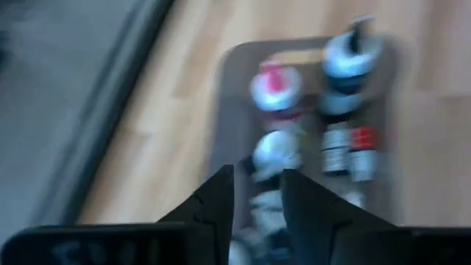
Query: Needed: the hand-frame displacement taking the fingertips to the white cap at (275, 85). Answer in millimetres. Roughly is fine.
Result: right 27 millimetres, up 21 millimetres, forward 139 millimetres
